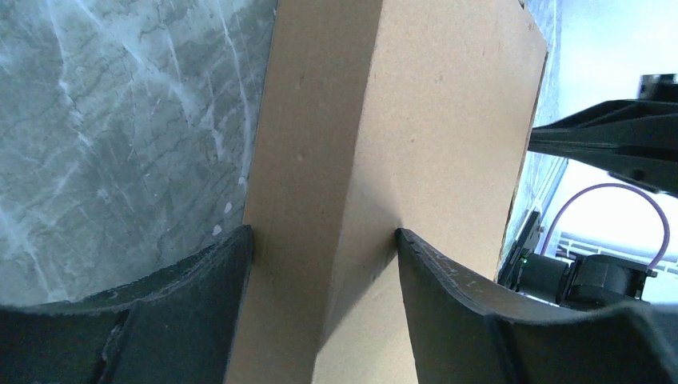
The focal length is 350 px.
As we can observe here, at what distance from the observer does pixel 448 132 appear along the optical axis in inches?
6.37

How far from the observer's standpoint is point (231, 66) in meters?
0.140

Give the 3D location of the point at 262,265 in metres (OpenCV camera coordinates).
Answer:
(-0.031, 0.029, 0.142)

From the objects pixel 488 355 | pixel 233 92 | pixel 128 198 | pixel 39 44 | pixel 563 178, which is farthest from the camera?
pixel 563 178

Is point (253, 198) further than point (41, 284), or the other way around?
point (253, 198)

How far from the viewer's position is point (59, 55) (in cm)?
10.1

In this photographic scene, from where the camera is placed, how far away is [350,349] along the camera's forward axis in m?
0.141

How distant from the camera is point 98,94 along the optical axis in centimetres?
10.9

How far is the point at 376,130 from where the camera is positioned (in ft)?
0.409

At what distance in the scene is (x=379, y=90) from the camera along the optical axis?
0.400 ft

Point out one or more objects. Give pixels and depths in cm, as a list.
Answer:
- paper box (416, 120): 14.1 cm

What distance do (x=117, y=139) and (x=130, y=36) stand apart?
0.112 feet

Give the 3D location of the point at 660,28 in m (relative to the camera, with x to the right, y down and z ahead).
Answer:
(0.435, -0.223, 0.462)

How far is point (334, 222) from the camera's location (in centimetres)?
12.2

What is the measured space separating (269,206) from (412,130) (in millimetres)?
66

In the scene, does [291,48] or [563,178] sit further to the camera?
[563,178]

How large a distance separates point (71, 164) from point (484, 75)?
182 millimetres

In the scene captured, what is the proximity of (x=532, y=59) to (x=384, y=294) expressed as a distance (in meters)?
0.186
